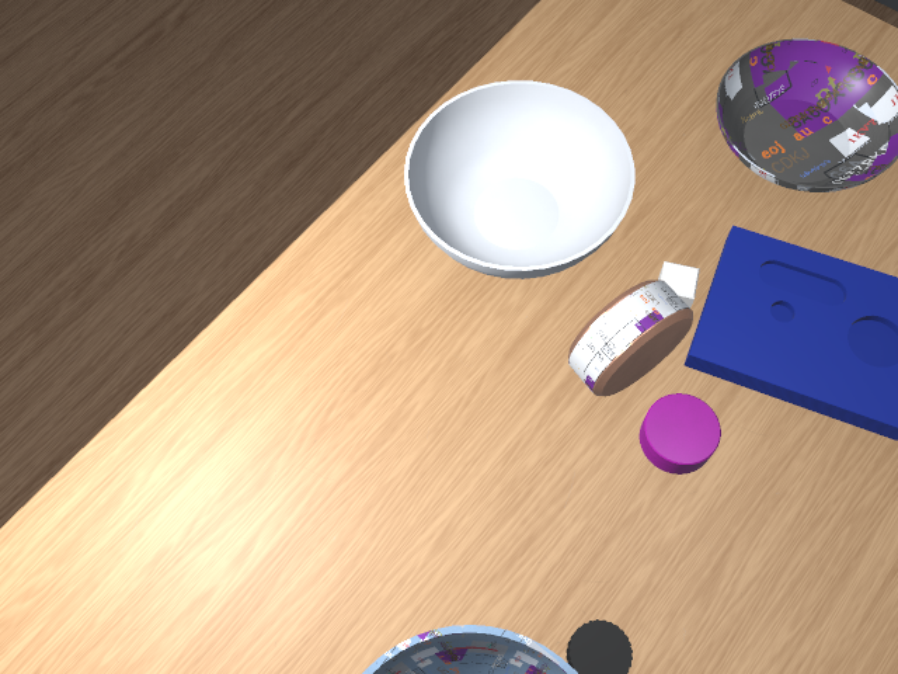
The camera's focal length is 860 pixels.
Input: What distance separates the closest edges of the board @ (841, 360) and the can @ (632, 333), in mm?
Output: 10
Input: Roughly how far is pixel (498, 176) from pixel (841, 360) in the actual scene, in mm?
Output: 287
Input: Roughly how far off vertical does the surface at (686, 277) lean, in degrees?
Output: 90
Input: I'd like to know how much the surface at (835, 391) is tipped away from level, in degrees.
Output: 0
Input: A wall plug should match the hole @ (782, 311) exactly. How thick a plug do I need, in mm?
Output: 17
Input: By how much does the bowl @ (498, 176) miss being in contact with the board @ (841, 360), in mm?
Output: 81
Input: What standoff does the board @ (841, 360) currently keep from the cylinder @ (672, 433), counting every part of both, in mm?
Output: 30
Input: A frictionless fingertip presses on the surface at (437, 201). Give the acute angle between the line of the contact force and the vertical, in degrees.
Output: 47
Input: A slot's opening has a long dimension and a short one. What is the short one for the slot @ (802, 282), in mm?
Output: 22
